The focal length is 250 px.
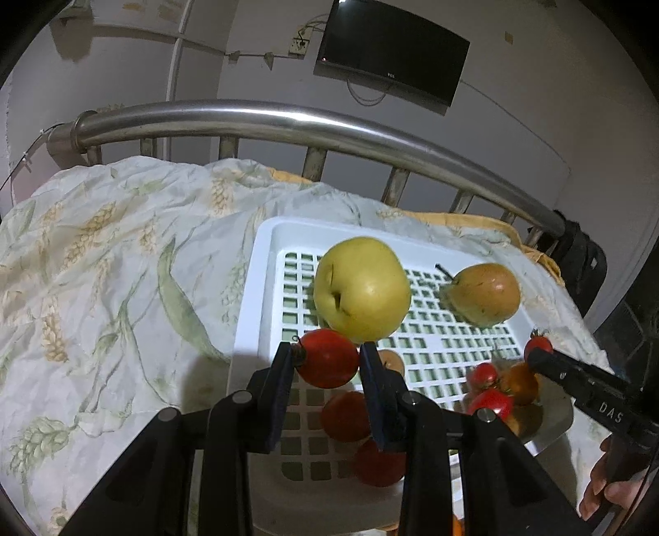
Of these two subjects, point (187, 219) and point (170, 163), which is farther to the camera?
point (170, 163)

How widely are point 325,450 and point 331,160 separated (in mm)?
1365

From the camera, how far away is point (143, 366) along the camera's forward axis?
0.12 m

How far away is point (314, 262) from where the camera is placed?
246mm

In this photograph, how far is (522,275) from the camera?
1.195ft

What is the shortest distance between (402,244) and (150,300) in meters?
0.26

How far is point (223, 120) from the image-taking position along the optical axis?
0.920 feet

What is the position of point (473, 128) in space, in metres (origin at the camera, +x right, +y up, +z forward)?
(0.898, 0.947, 1.138)

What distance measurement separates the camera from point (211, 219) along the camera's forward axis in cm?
25.5

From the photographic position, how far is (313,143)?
1.061ft

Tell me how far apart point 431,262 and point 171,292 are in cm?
27.8

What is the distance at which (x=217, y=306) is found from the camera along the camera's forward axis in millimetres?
178

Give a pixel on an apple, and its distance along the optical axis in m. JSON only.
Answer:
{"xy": [363, 289], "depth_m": 0.146}

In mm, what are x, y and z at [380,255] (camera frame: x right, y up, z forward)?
(35, 18, 156)

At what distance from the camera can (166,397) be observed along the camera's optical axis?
119 millimetres

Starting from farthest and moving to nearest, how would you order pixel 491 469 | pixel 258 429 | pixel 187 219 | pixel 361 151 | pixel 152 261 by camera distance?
pixel 361 151 > pixel 187 219 > pixel 152 261 > pixel 258 429 > pixel 491 469

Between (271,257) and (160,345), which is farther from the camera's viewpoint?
(271,257)

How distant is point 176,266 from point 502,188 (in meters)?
0.54
